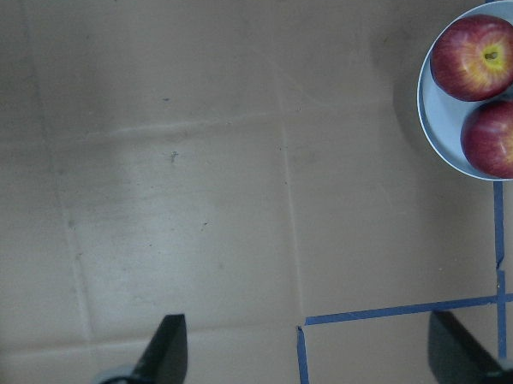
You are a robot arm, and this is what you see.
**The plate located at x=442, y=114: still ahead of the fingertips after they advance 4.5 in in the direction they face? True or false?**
true

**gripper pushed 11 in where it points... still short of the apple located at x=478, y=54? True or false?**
false

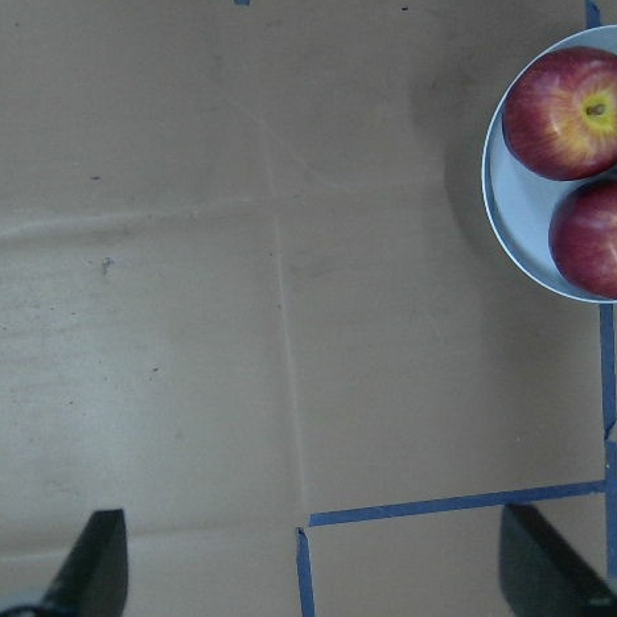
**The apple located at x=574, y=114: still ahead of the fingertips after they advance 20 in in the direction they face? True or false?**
false

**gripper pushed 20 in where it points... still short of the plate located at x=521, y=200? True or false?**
false

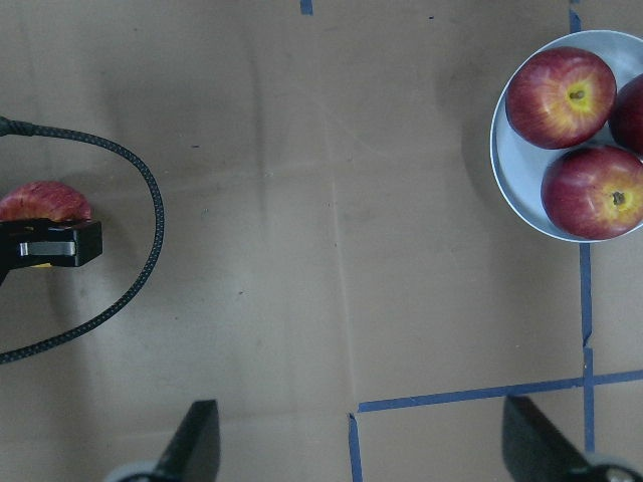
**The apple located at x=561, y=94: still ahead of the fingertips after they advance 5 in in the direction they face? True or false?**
true

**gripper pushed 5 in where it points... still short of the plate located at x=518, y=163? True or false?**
true

